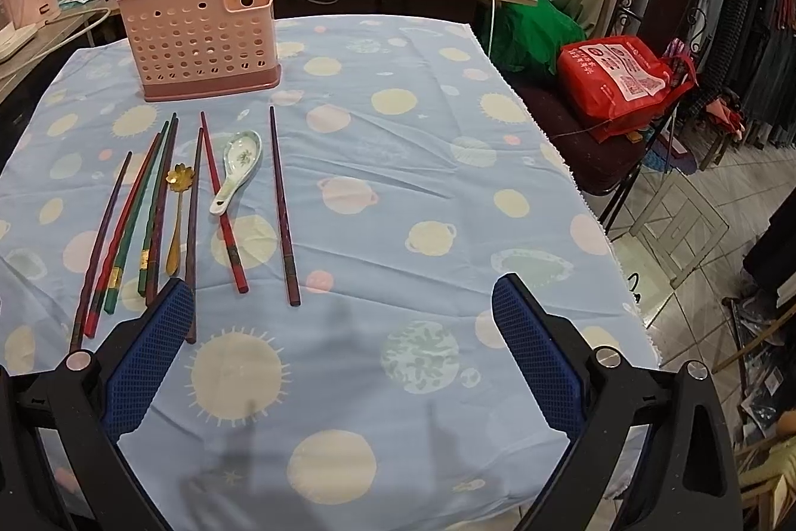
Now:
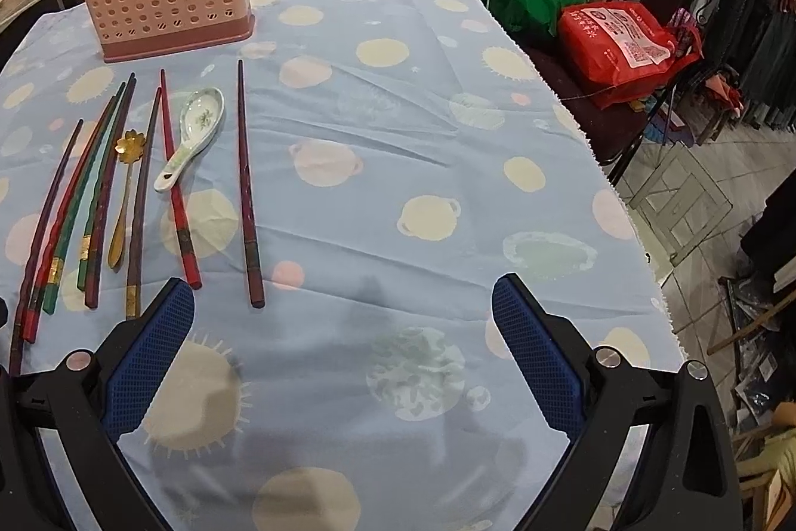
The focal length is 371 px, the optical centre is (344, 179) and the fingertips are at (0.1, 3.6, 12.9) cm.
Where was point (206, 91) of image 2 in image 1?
[245, 133]
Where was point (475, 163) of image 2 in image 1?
[470, 195]
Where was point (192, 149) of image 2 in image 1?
[237, 182]
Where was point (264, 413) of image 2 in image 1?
[300, 387]
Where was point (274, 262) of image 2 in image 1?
[307, 271]
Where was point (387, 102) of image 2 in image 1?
[398, 145]
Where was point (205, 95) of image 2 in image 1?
[245, 137]
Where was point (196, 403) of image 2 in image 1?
[243, 381]
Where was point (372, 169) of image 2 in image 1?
[385, 200]
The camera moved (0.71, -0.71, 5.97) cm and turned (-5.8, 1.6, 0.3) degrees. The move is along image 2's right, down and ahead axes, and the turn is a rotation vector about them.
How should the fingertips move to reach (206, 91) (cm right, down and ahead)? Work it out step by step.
Same point in image 1: (245, 133)
Lens distortion: too large to triangulate
Estimated depth ≈ 29.3 cm
Right of the camera ≈ -11.7 cm
Down from the camera ≈ -7.5 cm
Offset = (right, down, depth) - fingertips = (-11.7, -7.5, 29.3) - (0.1, 3.6, 12.9) = (-11.8, -11.1, 16.4) cm
Is that point where the fingertips would close? no
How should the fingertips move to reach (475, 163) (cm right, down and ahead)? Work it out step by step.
Same point in image 1: (470, 195)
Lens distortion: small
With the camera's turn undone = (470, 195) rotated by (5.8, -1.6, -0.3) degrees = (459, 157)
Shift in x = 459 - 475 = -16 px
Pixels from centre = 459 - 344 = 115 px
Depth = (focal length * move right - pixels from centre * move ahead) / shift = (371 * 0.71 - 115 * 5.97) / (-16) = (263.41 - 686.55) / (-16) = -423.14 / (-16) = 26.4 cm
Right of the camera ≈ 9.8 cm
Down from the camera ≈ -1.1 cm
Offset = (right, down, depth) - fingertips = (9.8, -1.1, 26.4) - (0.1, 3.6, 12.9) = (9.7, -4.7, 13.5) cm
Is that point where the fingertips would close? no
